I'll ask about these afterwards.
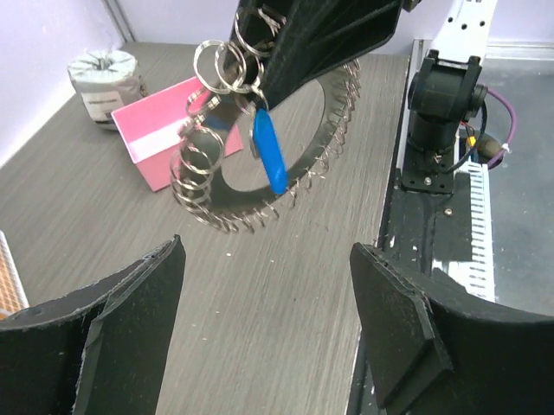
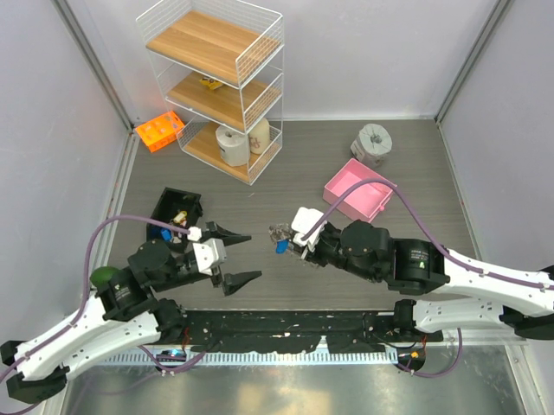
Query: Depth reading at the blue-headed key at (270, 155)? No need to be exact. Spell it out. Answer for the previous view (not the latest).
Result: Seventeen centimetres.
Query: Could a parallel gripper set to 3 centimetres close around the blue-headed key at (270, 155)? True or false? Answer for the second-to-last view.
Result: True.
